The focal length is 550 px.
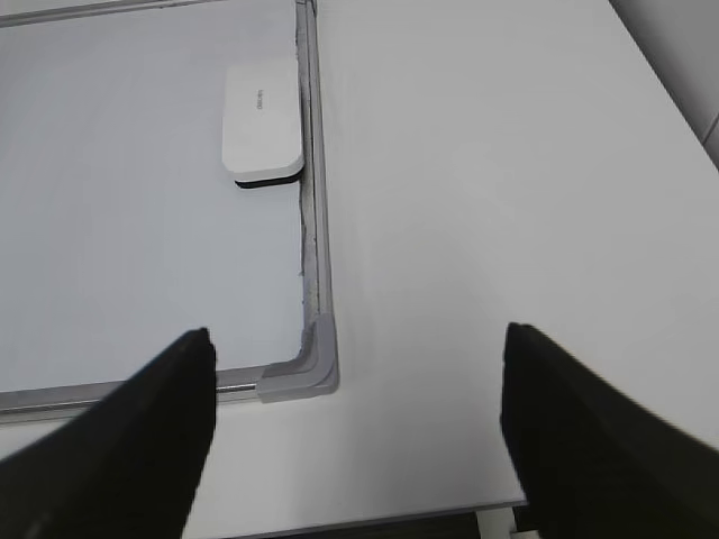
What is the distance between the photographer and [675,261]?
0.371 meters

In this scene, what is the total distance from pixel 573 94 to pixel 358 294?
25.9cm

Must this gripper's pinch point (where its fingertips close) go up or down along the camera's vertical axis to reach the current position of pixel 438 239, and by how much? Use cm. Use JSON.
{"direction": "up", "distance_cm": 3.2}

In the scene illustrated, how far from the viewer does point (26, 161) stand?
46.9 centimetres

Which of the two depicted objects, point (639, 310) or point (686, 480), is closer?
point (686, 480)

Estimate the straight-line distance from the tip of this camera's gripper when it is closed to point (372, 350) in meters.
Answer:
0.235

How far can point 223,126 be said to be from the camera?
1.428 feet

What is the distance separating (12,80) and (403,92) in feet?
1.234

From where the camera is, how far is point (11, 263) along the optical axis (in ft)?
1.337

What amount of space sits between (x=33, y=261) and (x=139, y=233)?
3.07 inches

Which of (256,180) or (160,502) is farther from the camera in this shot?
(256,180)

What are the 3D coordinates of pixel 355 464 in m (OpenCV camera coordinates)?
(-0.004, 0.122, 0.315)

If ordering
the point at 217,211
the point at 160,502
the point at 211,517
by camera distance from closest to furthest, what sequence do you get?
the point at 160,502
the point at 211,517
the point at 217,211

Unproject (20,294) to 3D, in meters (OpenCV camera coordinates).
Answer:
(-0.240, 0.032, 0.391)

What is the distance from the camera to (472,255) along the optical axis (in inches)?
15.22

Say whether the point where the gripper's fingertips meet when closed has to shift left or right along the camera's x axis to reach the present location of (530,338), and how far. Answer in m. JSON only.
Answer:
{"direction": "right", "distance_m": 0.034}

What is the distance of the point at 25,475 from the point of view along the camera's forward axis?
0.226ft

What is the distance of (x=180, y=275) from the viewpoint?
390 millimetres

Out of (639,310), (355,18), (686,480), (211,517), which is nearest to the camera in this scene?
(686,480)

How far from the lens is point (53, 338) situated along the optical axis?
0.369 metres

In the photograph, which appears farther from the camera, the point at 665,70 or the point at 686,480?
the point at 665,70

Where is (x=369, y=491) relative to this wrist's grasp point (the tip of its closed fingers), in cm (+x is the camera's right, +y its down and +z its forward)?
(0.5, 10.8, 18.5)

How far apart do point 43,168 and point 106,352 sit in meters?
0.195

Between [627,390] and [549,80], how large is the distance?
0.912 feet

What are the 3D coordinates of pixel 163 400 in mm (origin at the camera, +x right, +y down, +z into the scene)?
(-33, 25, 91)

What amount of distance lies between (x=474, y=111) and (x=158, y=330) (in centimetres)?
30.3

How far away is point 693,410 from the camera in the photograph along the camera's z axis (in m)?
0.315
